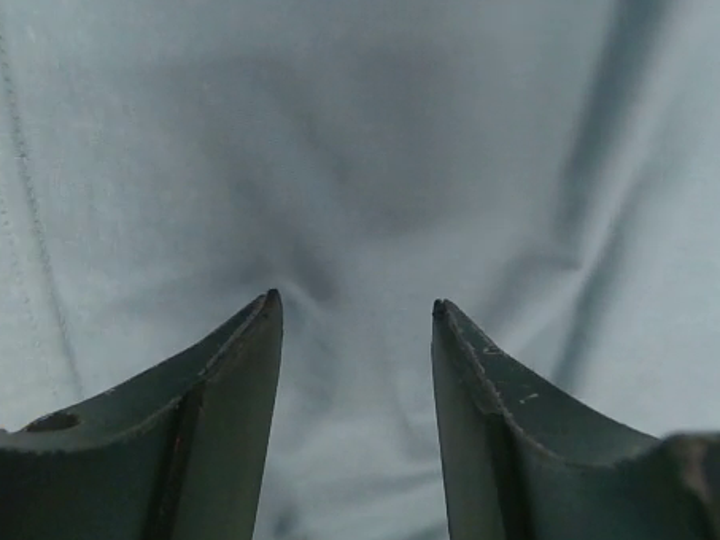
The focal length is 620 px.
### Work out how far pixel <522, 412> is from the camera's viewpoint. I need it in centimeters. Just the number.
8.2

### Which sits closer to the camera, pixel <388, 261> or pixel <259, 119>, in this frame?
pixel <259, 119>

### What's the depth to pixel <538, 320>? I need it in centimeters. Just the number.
20.7

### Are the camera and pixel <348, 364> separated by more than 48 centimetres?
no

